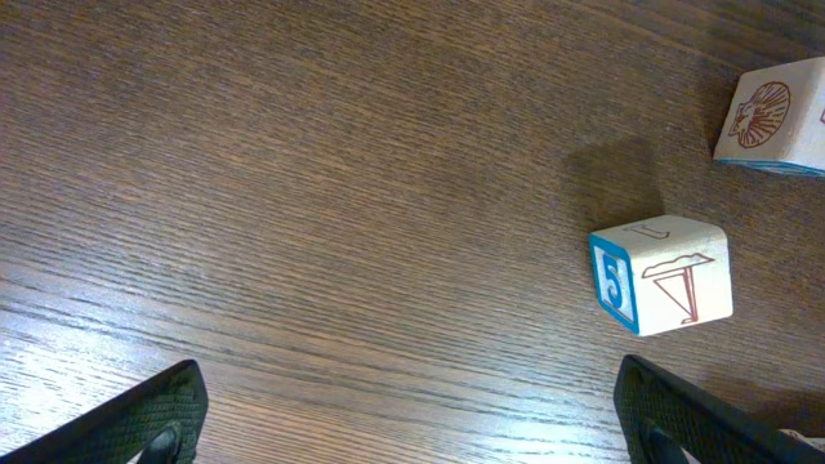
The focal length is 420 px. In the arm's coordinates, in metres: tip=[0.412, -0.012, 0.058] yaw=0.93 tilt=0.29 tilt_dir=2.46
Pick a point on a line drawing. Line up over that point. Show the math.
Line drawing: at (677, 268)
Going straight down, the gripper lands at: (409, 291)
Error right in the image ≈ 0.083 m
Error up in the image ≈ 0.019 m
Image right, in the arm's axes = (cos(yaw), sin(yaw)) = (cos(0.93), sin(0.93)) = (0.598, 0.802)
Image up, in the arm's axes = (-sin(yaw), cos(yaw)) = (-0.802, 0.598)
Move = error right · image right + error up · image up = 0.083 · (0.598, 0.802) + 0.019 · (-0.802, 0.598) = (0.034, 0.078) m
New position = tip + move = (0.412, -0.012) + (0.034, 0.078) = (0.446, 0.066) m
Length of the move = √(0.034² + 0.078²) = 0.085 m
Lined up before moving (within 0.02 m)? 0.085 ≥ 0.02, so no
